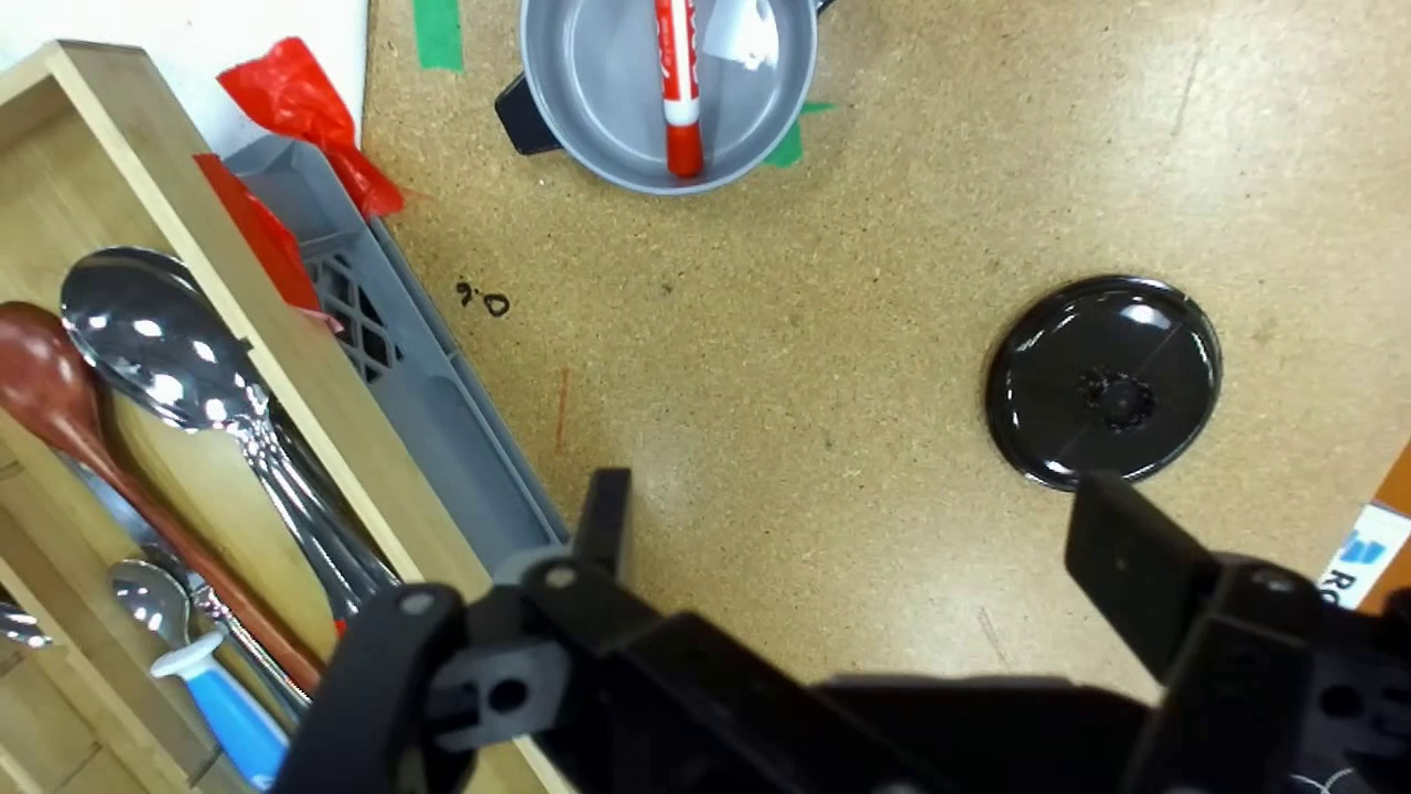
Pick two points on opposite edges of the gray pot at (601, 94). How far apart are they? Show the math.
Actual span ≈ 13.8 cm
Edges: (498, 98), (806, 98)
Span in the image = 806 − 498 = 308 px
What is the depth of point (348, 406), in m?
0.322
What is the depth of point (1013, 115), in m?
0.399
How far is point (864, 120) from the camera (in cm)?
40.4
